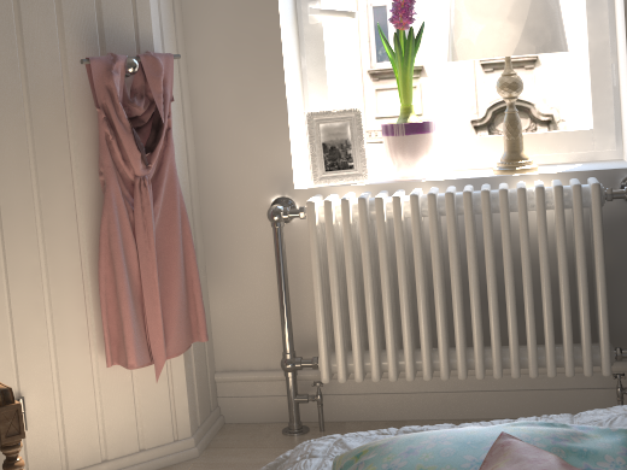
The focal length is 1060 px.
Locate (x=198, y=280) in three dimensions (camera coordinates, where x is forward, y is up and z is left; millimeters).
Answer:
(2918, -123, 315)

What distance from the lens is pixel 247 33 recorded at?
305 centimetres

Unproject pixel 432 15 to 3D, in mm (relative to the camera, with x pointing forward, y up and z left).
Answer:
(3200, 668, -360)

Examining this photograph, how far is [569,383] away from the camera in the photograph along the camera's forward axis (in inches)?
120

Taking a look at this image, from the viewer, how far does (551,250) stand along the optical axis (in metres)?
3.00

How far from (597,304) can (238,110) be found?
3.76ft

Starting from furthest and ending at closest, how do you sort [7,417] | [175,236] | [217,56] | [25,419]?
[217,56]
[175,236]
[25,419]
[7,417]

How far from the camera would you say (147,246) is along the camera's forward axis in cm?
278

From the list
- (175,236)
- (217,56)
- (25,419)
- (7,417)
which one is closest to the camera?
(7,417)

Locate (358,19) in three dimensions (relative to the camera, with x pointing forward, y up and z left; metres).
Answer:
(3.24, 0.66, -0.14)

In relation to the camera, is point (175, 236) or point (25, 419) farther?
point (175, 236)

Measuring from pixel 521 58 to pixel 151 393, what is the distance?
1.46m

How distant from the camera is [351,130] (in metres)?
3.13

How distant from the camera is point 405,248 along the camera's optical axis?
2948 mm

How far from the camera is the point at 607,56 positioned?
10.2ft

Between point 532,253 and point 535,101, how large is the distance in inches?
19.2

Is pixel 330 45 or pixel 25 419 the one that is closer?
pixel 25 419

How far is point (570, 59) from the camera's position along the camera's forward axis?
3.15 metres

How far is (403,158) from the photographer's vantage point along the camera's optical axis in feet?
10.1

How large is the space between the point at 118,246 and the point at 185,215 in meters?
0.25

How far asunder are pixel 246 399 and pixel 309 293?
14.9 inches

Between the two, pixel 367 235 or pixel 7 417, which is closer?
pixel 7 417

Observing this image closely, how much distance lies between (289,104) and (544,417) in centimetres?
177
